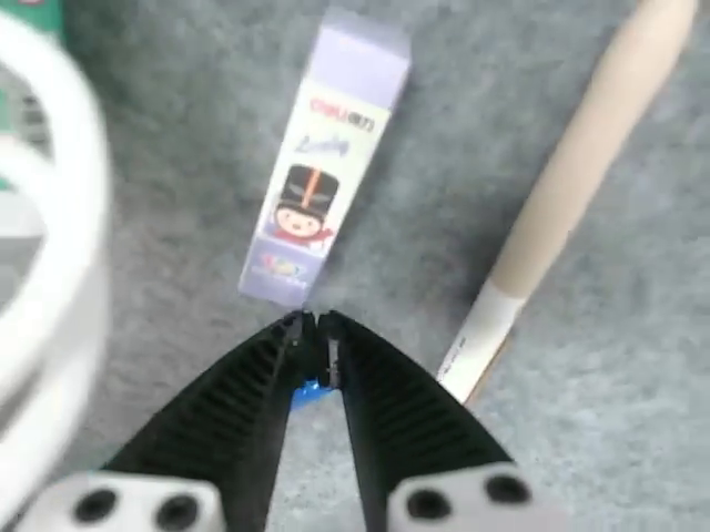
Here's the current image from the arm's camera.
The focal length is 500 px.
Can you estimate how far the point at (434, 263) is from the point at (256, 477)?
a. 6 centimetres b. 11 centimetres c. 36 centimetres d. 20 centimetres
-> a.
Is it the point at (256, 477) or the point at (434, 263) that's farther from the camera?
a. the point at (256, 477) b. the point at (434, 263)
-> b.
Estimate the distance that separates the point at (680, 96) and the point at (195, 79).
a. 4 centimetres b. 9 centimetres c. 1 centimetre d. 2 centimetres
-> b.
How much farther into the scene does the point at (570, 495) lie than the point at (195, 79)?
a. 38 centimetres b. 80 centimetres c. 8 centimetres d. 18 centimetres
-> c.
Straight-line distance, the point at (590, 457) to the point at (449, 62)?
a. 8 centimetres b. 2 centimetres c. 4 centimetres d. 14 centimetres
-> d.
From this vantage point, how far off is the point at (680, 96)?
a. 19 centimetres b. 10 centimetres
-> b.
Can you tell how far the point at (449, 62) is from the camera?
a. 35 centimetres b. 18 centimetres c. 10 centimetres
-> c.
